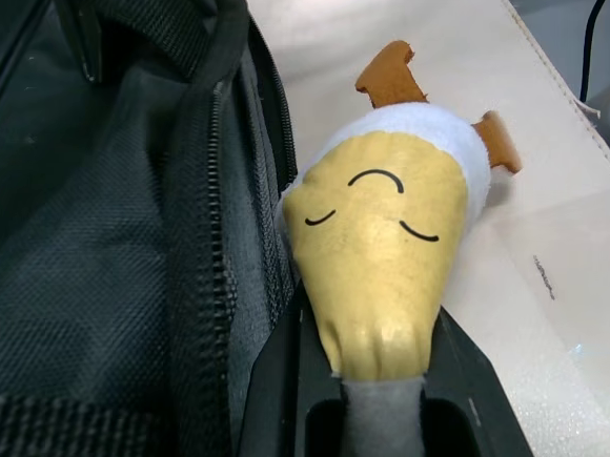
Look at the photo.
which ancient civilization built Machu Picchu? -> Machu Picchu was built by the Inca in the 15th century.
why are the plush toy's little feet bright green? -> they're not green, they're brown
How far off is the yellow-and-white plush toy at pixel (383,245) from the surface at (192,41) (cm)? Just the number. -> 10.5
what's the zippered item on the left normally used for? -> carrying and storing things
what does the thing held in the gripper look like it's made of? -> It looks like soft, plush fabric.
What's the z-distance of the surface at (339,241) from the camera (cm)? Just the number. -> 7.1
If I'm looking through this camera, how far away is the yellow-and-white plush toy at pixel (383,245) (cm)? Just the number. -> 6.8
